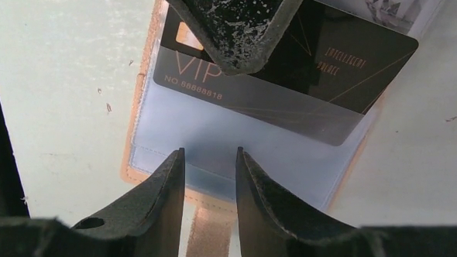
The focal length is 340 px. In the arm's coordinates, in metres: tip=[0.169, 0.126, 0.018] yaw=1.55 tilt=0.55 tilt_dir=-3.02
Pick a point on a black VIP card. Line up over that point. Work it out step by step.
Black VIP card: pixel (338, 57)
Where the gripper would land: (210, 151)
Gap right in the image ≈ 0.048 m
Gap up in the image ≈ 0.046 m
Image right, in the arm's axes = (cos(yaw), sin(yaw)) = (cos(1.55), sin(1.55)) = (0.021, 1.000)
Image up, in the arm's axes = (-sin(yaw), cos(yaw)) = (-1.000, 0.021)
Move = gap right * image right + gap up * image up = 0.048 * (0.021, 1.000) + 0.046 * (-1.000, 0.021) = (-0.045, 0.049) m
Goal = tip + move = (0.169, 0.126) + (-0.045, 0.049) = (0.124, 0.175) m
Distance to move = sqrt((-0.045)^2 + 0.049^2) = 0.067 m
Lined up already (within 0.02 m)? 0.067 >= 0.02, so no
